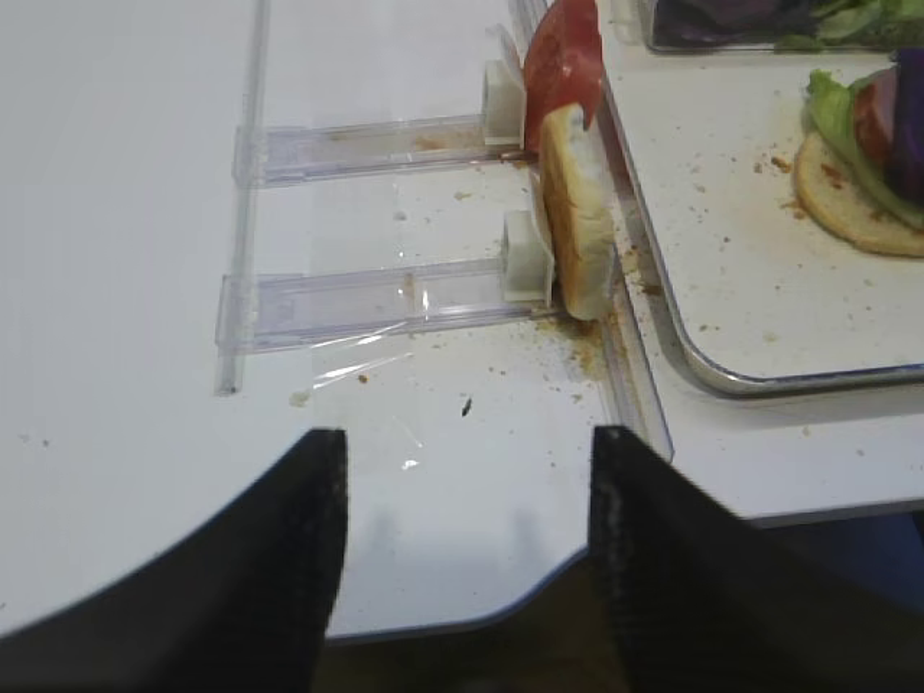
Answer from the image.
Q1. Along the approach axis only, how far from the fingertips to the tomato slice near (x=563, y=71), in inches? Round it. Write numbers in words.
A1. Ten inches.

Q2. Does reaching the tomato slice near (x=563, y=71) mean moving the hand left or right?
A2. Right.

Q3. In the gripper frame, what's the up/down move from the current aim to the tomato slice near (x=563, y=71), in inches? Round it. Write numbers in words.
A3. Up: two inches.

